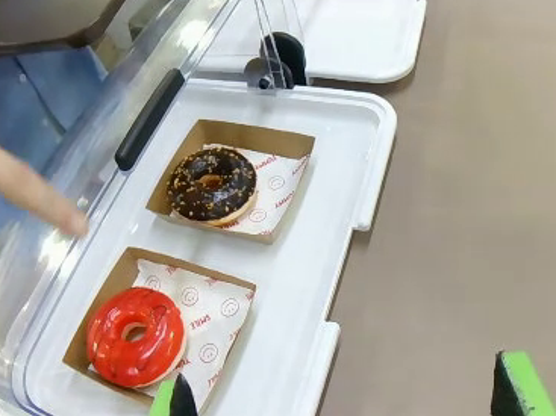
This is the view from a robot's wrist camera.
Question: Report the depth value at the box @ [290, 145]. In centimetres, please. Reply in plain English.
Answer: From the lens, the box @ [290, 145] is about 58.2 centimetres away.

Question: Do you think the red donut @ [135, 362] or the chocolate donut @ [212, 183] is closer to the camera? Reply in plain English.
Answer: For the red donut @ [135, 362] versus the chocolate donut @ [212, 183], closer to the camera is the red donut.

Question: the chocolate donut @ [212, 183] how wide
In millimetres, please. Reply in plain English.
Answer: The width of the chocolate donut @ [212, 183] is 91 millimetres.

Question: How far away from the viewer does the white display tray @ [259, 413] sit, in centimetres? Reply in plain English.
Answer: The camera sees the white display tray @ [259, 413] at a depth of 43.2 centimetres.

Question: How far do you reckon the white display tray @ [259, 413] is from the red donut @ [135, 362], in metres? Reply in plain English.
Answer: The white display tray @ [259, 413] and the red donut @ [135, 362] sit about 0.112 metres from each other.

